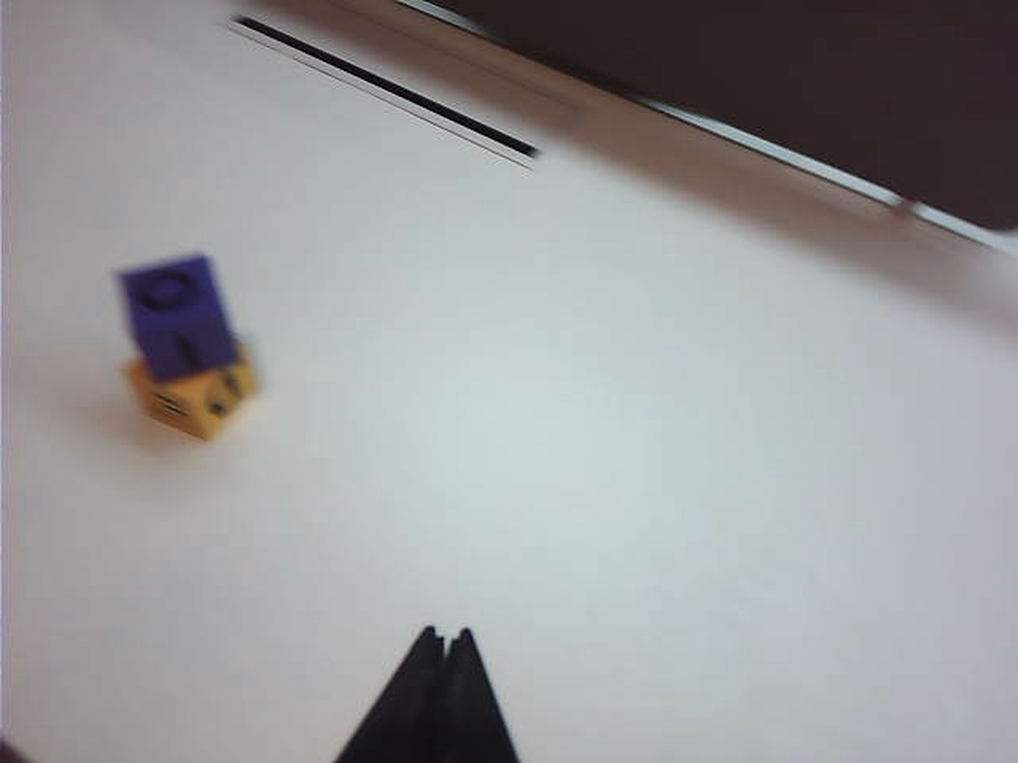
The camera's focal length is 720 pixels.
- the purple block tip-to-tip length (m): 0.07
